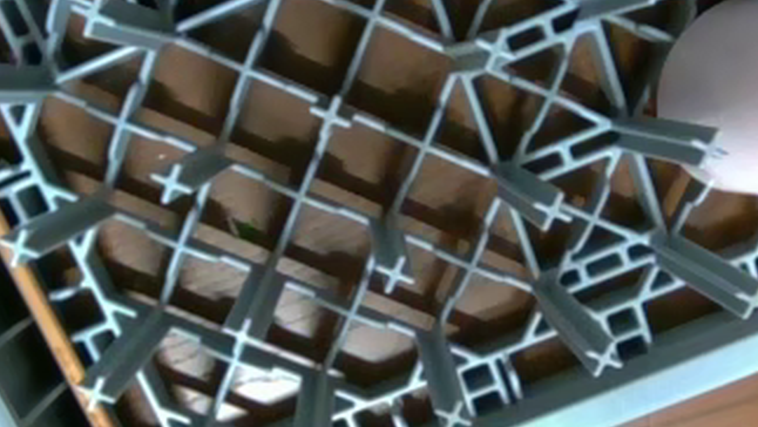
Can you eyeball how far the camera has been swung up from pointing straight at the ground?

Approximately 10°

